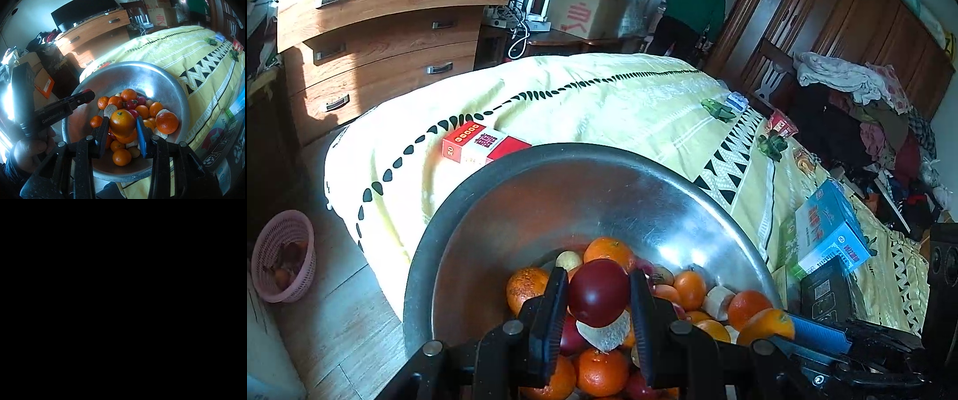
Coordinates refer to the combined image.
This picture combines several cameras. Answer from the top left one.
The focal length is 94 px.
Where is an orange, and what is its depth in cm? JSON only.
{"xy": [122, 123], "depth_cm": 10.7}
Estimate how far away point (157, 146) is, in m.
0.07
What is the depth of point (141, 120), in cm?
10.6
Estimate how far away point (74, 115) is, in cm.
22.7
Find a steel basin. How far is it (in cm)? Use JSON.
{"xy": [153, 71], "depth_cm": 22.4}
